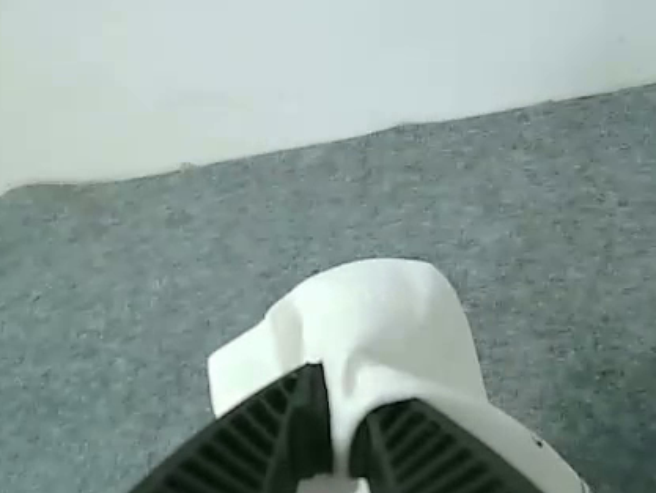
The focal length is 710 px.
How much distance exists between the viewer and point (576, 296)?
40.3 cm

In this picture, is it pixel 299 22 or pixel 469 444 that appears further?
pixel 299 22

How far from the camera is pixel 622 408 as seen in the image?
35.5 centimetres

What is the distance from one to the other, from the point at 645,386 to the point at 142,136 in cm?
40.9

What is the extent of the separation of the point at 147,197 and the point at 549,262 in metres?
0.33

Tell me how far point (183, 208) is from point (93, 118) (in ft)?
0.31

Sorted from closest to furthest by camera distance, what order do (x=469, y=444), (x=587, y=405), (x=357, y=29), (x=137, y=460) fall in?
(x=469, y=444) → (x=587, y=405) → (x=137, y=460) → (x=357, y=29)

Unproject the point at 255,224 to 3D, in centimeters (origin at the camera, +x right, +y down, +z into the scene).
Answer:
(-5.3, -1.6, 52.4)

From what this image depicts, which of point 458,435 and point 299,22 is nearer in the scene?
point 458,435

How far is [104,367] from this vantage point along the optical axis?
483 mm

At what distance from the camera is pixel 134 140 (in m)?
0.58

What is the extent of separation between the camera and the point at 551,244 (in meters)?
0.43

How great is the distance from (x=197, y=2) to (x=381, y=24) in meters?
0.12

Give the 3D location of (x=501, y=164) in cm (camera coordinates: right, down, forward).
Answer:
(12.0, -5.7, 48.6)

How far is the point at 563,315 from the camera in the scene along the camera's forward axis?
1.305ft

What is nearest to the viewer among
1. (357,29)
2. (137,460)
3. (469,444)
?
(469,444)

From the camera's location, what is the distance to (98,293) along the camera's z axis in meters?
0.53

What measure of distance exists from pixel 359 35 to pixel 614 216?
206mm

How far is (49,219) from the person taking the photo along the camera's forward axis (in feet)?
1.98

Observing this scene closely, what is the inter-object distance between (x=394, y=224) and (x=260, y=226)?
0.336 ft

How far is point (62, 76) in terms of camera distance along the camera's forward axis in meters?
0.53

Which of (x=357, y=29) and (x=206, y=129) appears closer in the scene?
(x=357, y=29)

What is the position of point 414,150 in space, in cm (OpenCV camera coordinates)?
(6.4, -7.1, 52.1)
